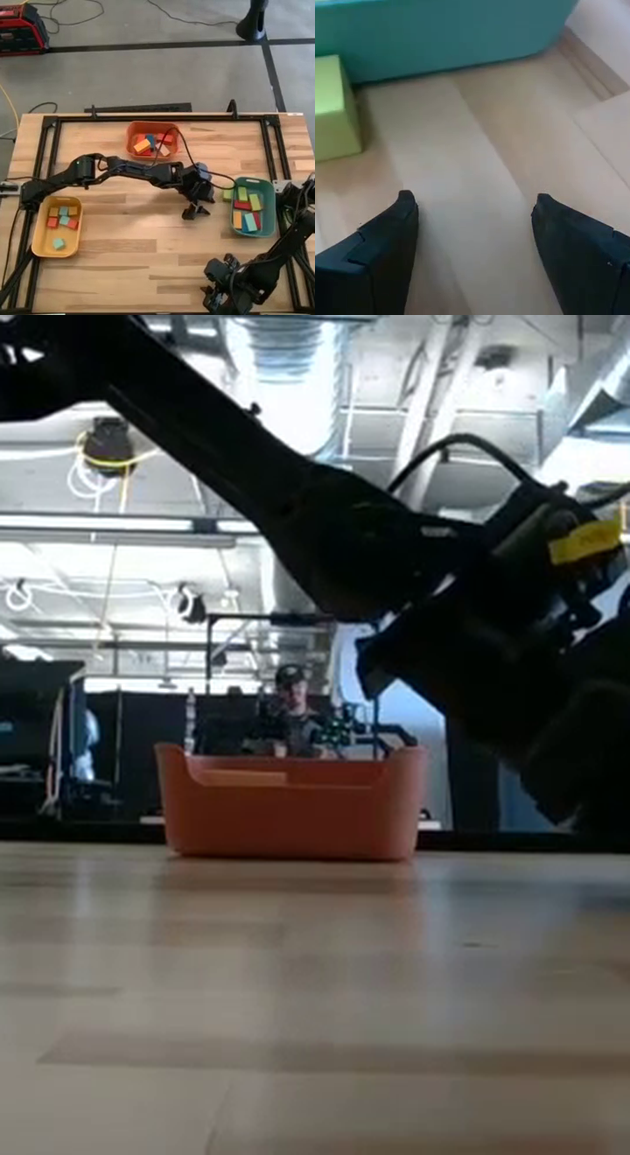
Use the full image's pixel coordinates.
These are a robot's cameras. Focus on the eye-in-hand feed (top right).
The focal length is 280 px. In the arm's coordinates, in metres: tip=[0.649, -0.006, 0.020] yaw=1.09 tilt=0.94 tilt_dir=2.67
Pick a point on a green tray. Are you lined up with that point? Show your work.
Green tray: pixel (384, 35)
Going straight down, the gripper lands at: (474, 209)
Error right in the picture ≈ -0.034 m
Error up in the picture ≈ 0.057 m
Picture right, in the arm's axes = (cos(yaw), sin(yaw)) = (cos(1.09), sin(1.09)) = (0.462, 0.887)
Picture up, in the arm's axes = (-sin(yaw), cos(yaw)) = (-0.887, 0.462)
Move = error right × picture right + error up × picture up = -0.034 × (0.462, 0.887) + 0.057 × (-0.887, 0.462) = (-0.066, -0.004) m
Target = tip + move = (0.649, -0.006) + (-0.066, -0.004) = (0.583, -0.010) m
Distance to move = √((-0.066)² + (-0.004)²) = 0.066 m
Lined up (within 0.02 m)? 0.066 ≥ 0.02, so no
